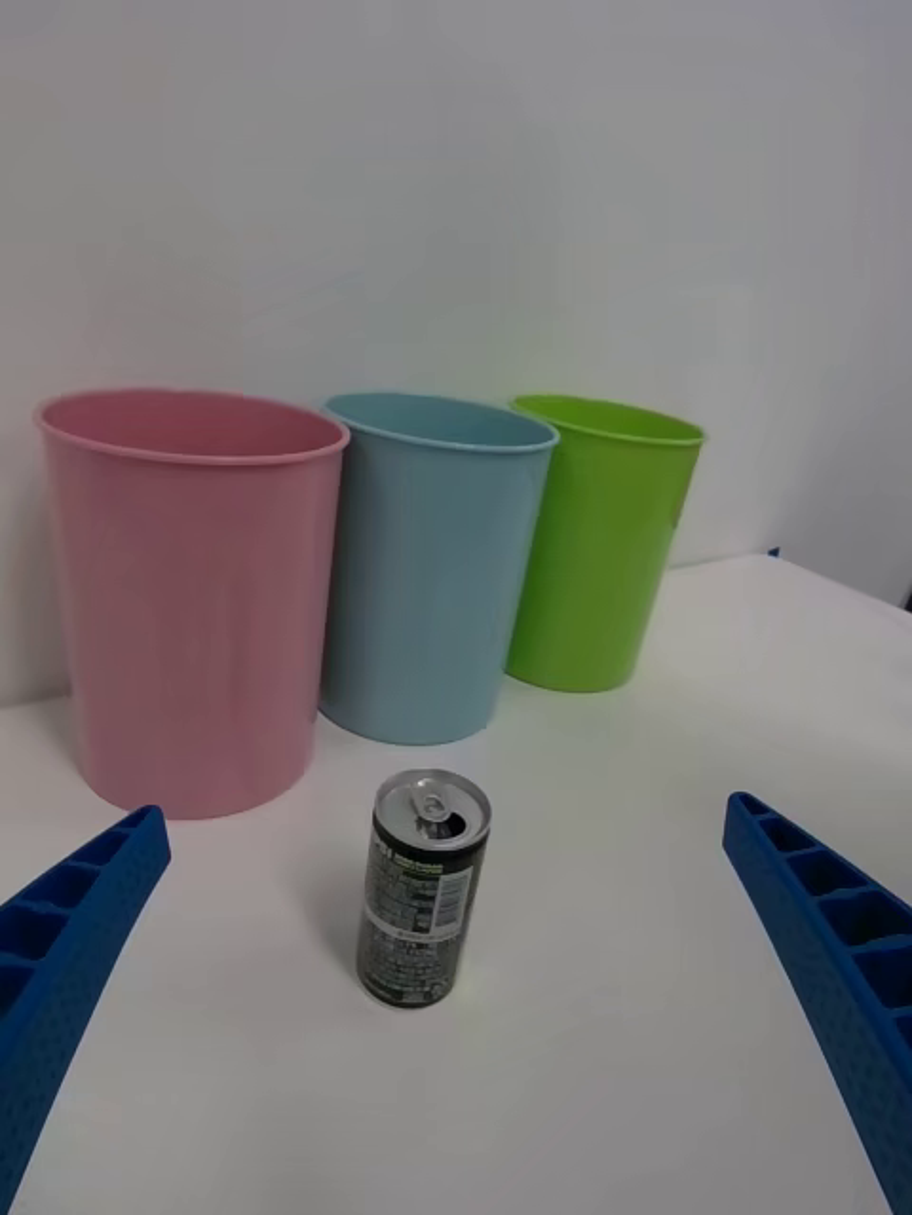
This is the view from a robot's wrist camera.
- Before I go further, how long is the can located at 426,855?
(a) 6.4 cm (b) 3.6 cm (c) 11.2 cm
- (c) 11.2 cm
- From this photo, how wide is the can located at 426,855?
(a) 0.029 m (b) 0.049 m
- (b) 0.049 m
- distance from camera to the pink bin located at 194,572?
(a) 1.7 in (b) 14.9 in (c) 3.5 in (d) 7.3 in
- (b) 14.9 in
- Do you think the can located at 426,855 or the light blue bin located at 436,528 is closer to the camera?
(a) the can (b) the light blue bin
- (a) the can
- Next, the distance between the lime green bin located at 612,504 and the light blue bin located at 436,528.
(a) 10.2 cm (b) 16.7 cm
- (b) 16.7 cm
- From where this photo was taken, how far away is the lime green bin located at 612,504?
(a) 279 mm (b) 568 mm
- (b) 568 mm
